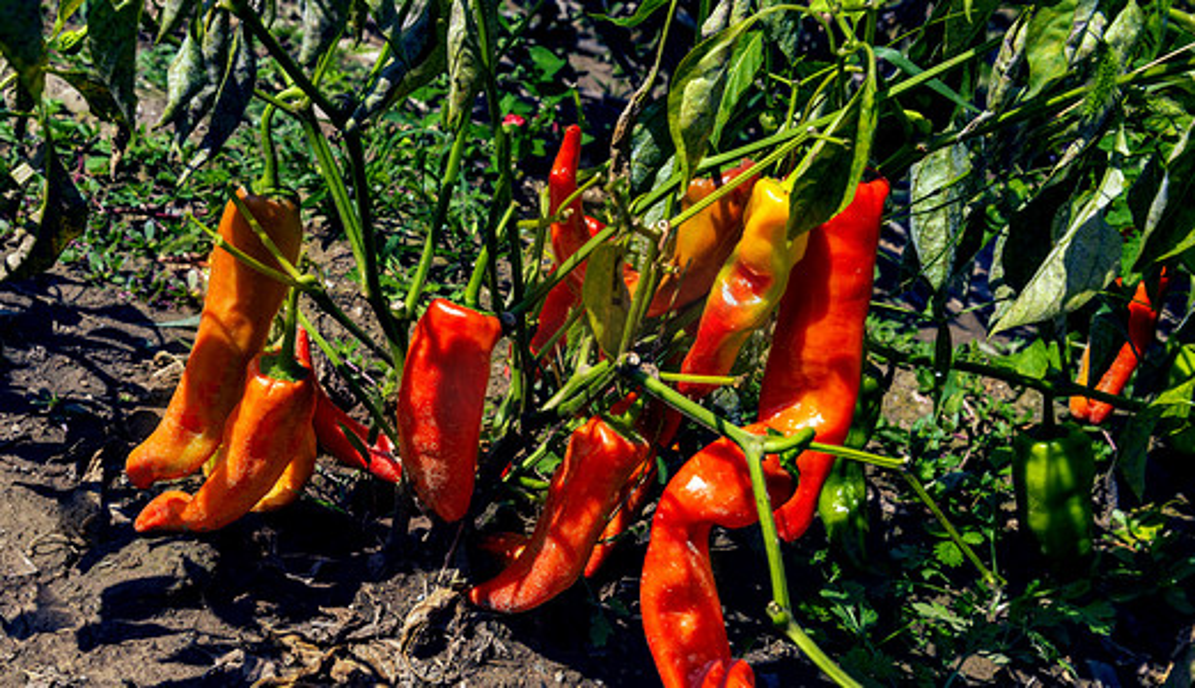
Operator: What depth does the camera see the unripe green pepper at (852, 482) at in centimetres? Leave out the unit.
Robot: 87.9
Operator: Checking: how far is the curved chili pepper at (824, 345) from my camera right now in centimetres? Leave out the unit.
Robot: 68.0
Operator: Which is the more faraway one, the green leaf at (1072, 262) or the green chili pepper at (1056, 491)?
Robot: green chili pepper
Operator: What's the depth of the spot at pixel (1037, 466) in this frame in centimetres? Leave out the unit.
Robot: 87.4
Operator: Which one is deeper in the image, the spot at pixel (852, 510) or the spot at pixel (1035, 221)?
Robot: spot at pixel (852, 510)
